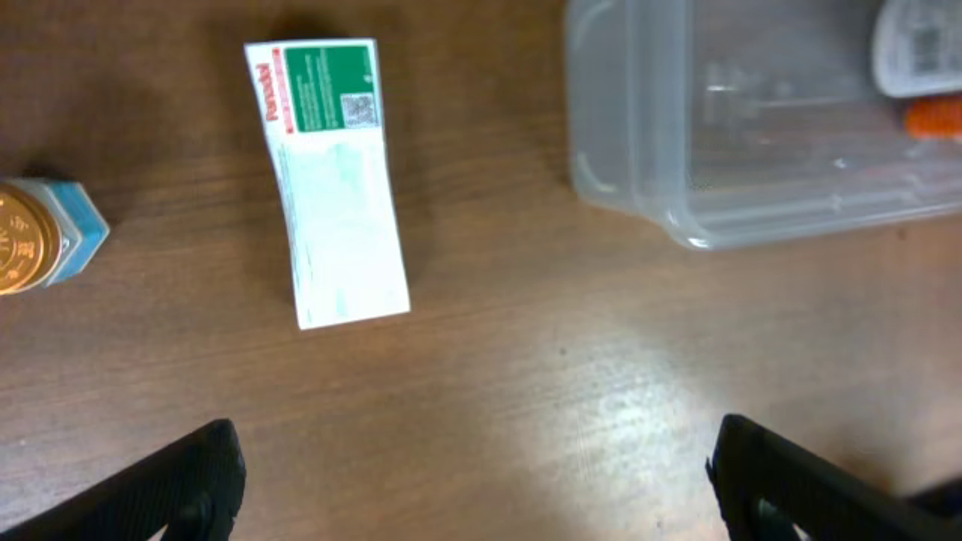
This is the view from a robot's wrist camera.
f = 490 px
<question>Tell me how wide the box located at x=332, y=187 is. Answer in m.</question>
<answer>about 0.045 m</answer>
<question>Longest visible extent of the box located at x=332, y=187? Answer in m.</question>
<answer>about 0.120 m</answer>
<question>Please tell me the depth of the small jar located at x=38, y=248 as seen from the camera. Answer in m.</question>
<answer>about 0.165 m</answer>
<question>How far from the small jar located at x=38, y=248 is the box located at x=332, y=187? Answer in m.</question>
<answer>about 0.102 m</answer>
